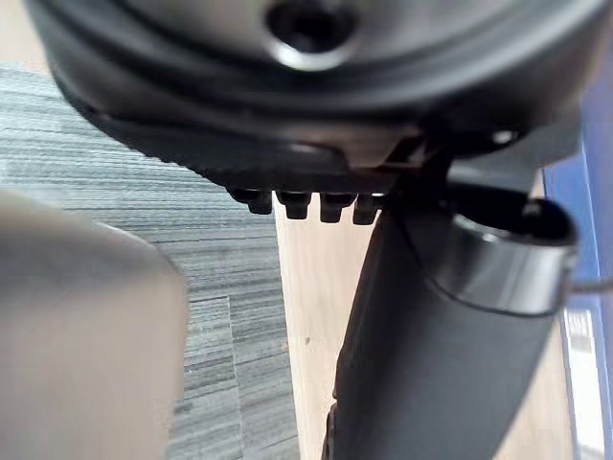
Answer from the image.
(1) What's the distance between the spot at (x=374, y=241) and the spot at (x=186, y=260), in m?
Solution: It comes to 0.554 m.
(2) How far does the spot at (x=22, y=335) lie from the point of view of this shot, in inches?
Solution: About 4.1 in from the camera.
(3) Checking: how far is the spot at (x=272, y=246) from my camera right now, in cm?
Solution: Approximately 62.2 cm.
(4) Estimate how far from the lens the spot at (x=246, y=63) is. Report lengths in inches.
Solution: It's about 1.6 in away.
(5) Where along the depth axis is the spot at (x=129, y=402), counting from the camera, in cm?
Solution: Roughly 15.5 cm from the viewpoint.
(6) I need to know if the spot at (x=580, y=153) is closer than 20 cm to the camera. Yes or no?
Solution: No.
